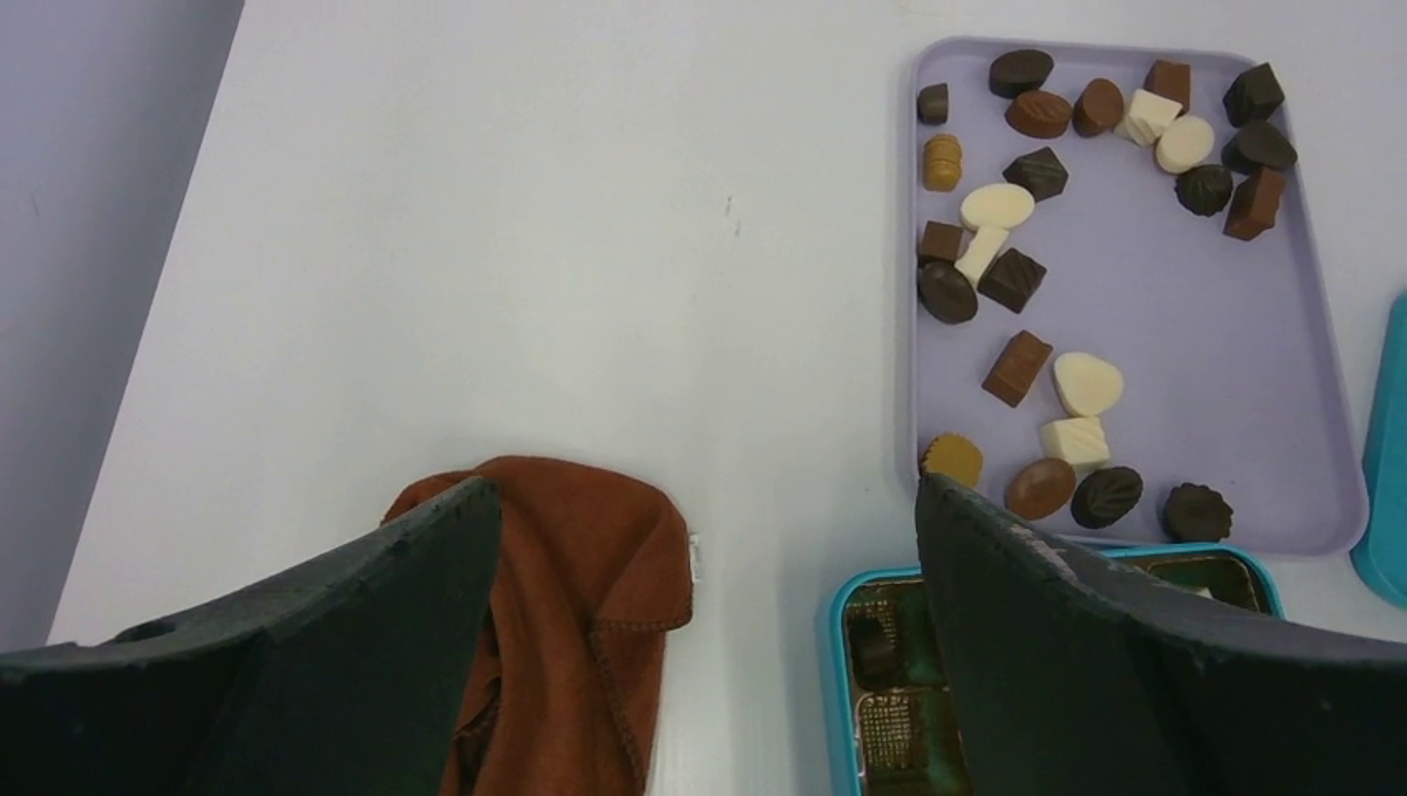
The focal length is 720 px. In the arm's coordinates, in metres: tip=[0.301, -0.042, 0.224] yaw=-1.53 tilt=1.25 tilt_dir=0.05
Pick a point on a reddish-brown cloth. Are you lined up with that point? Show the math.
Reddish-brown cloth: pixel (593, 587)
Going straight down, the gripper lands at: (723, 595)
Error right in the picture: about -0.063 m
Error up in the picture: about 0.004 m
Picture right, in the arm's axes = (cos(yaw), sin(yaw)) = (cos(-1.53), sin(-1.53)) = (0.041, -0.999)
Picture up, in the arm's axes = (-sin(yaw), cos(yaw)) = (0.999, 0.041)
Move = error right * picture right + error up * picture up = -0.063 * (0.041, -0.999) + 0.004 * (0.999, 0.041) = (0.001, 0.063) m
Goal = tip + move = (0.301, -0.042) + (0.001, 0.063) = (0.302, 0.021) m
Length of the move = sqrt(0.001^2 + 0.063^2) = 0.063 m
Lined up (within 0.02 m)? 0.063 >= 0.02, so no
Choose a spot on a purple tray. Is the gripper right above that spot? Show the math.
Purple tray: pixel (1193, 305)
Going straight down, the gripper lands at: (723, 595)
Error right in the picture: about 0.259 m
Error up in the picture: about 0.148 m
Picture right, in the arm's axes = (cos(yaw), sin(yaw)) = (cos(-1.53), sin(-1.53)) = (0.041, -0.999)
Picture up, in the arm's axes = (-sin(yaw), cos(yaw)) = (0.999, 0.041)
Move = error right * picture right + error up * picture up = 0.259 * (0.041, -0.999) + 0.148 * (0.999, 0.041) = (0.158, -0.253) m
Goal = tip + move = (0.301, -0.042) + (0.158, -0.253) = (0.459, -0.295) m
Length of the move = sqrt(0.158^2 + (-0.253)^2) = 0.298 m
Lined up (within 0.02 m)? 0.298 >= 0.02, so no
